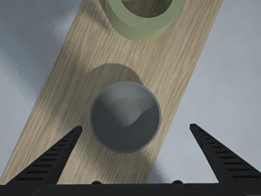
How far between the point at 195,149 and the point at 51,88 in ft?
0.833

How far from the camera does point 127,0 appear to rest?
0.864ft

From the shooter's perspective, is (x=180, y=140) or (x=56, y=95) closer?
(x=56, y=95)

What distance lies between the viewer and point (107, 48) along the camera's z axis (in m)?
0.260

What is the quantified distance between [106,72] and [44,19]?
0.120m

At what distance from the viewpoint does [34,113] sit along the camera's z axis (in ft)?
0.811

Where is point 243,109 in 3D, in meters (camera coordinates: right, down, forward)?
(0.200, 0.020, 0.295)

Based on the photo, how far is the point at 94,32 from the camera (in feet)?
0.844

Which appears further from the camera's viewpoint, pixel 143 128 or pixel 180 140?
pixel 180 140

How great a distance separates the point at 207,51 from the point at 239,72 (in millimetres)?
70

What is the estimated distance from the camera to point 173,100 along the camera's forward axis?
0.276m

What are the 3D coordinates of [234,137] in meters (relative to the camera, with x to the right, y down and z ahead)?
(0.184, 0.070, 0.294)

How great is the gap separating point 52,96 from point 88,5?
148 mm

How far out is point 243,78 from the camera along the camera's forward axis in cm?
29.5

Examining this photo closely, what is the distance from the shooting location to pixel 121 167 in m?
0.266

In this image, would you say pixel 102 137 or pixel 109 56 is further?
pixel 109 56

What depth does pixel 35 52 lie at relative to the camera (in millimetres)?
248
